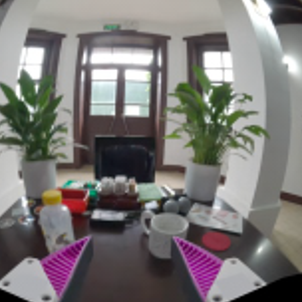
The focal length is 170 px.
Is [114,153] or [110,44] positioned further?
[110,44]

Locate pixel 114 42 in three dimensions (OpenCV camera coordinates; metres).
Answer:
(-0.718, -2.436, 3.247)

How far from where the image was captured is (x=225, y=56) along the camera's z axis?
2.934 m

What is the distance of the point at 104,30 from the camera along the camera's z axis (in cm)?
290.5

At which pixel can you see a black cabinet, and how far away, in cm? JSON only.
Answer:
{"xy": [122, 155], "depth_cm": 108.5}

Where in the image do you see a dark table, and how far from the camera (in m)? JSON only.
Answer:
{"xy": [122, 287], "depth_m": 0.260}

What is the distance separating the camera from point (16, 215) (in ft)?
1.428

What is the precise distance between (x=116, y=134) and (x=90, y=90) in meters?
1.132

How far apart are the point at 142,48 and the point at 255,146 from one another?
3.340 metres

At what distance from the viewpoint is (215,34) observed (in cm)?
281.9

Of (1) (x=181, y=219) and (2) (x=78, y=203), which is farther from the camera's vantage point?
(2) (x=78, y=203)

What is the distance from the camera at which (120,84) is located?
352.7 centimetres

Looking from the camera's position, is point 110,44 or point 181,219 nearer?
point 181,219

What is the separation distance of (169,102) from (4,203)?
3.204 metres

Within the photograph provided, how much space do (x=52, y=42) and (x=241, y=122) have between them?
3.874 meters

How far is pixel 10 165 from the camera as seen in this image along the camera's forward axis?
117.7 cm

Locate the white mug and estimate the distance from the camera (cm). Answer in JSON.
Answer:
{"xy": [163, 233], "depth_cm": 34.0}

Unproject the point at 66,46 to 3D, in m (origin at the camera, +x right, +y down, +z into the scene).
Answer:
(-1.677, -2.299, 2.873)

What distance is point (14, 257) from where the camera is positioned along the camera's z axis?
0.257 m

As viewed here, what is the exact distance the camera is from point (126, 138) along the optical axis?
122.7 centimetres
